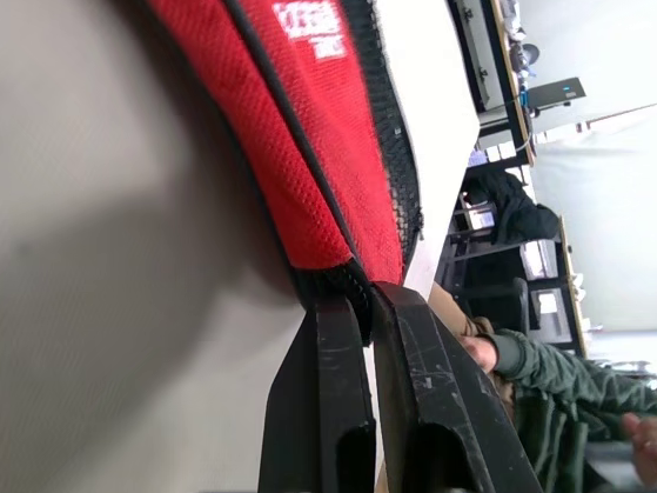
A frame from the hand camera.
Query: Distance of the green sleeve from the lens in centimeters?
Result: 89.8 cm.
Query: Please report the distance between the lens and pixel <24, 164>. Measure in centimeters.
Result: 7.3 cm.
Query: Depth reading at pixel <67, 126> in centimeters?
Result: 8.1 cm.
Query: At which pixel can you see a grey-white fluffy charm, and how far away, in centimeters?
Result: Not in view.
